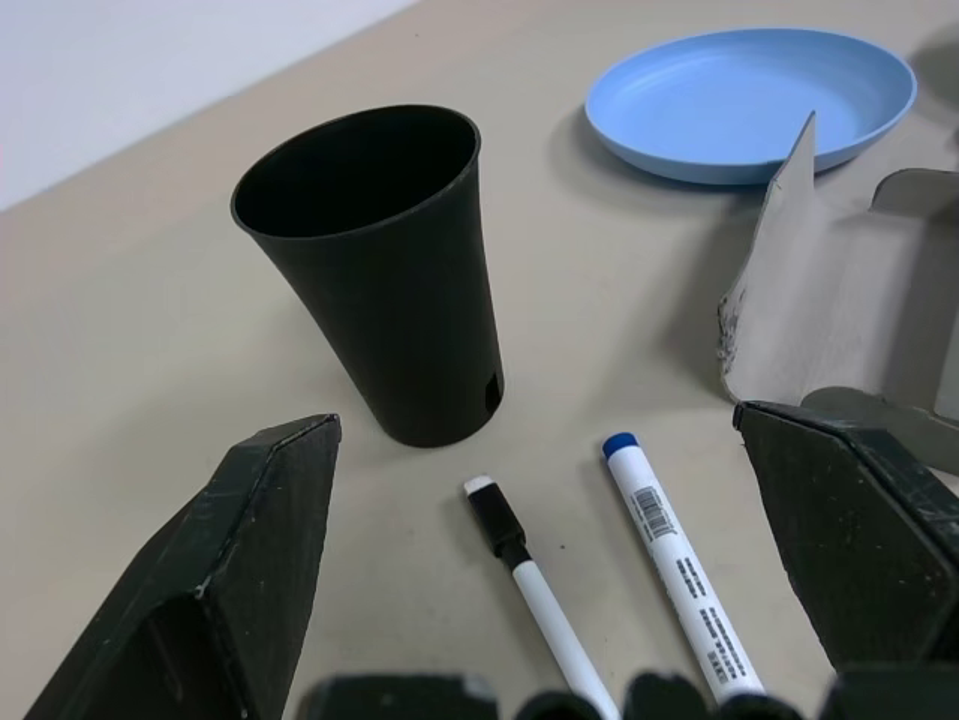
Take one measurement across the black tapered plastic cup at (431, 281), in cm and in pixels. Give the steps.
Actual span ≈ 12.1 cm
Edges: (321, 125), (502, 380)
Apparent span = √((502 - 321)² + (380 - 125)²) = 313 px
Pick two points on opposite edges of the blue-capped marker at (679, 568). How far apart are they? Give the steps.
Actual span ≈ 1.2 cm
Edges: (662, 577), (696, 560)
Apparent span = √((696 - 662)² + (577 - 560)²) = 38 px
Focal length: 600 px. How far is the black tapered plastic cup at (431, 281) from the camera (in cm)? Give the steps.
Depth = focal length · actual span / apparent span = 600 · 12.1 / 313 = 23.2 cm
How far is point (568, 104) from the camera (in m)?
0.423
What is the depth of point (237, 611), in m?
0.063
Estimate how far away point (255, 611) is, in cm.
6.7
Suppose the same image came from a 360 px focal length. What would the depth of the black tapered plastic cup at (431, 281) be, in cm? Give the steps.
Depth = focal length · actual span / apparent span = 360 · 12.1 / 313 = 13.9 cm
